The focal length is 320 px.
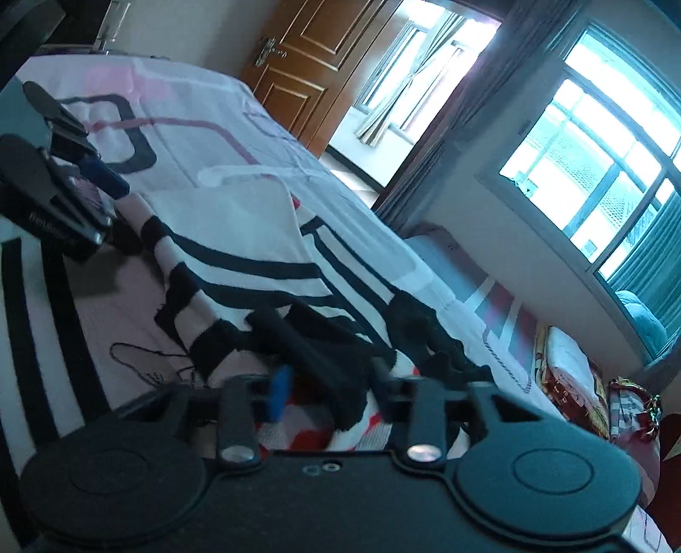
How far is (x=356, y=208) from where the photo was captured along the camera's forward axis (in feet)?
1.519

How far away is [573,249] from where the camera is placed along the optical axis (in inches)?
56.44

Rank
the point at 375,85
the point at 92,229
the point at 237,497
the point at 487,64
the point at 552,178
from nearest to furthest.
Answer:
the point at 237,497, the point at 92,229, the point at 487,64, the point at 552,178, the point at 375,85

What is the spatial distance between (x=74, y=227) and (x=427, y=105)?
3613 mm

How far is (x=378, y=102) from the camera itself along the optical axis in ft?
10.598

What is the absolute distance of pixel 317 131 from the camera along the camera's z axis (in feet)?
6.911

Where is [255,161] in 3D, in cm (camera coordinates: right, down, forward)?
(-11.0, -18.8, 41.9)

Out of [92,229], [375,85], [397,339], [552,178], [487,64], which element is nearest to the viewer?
[92,229]

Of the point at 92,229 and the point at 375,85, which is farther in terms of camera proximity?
the point at 375,85

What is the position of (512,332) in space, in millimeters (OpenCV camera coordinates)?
(837, 189, 1299)

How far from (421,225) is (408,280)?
1.543m

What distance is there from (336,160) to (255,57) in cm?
201.2

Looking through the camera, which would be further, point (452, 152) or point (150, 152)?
point (452, 152)

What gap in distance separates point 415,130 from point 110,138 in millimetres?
3450

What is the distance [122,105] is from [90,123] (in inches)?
3.64

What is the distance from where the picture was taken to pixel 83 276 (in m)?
0.164

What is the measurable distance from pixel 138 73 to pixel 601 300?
2231mm

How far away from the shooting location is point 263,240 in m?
0.273

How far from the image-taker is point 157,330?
0.573 ft

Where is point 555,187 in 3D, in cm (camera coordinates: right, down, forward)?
(134.5, -62.6, 149.3)

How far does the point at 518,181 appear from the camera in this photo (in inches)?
63.33

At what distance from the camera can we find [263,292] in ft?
0.776

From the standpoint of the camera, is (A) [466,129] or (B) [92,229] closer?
(B) [92,229]
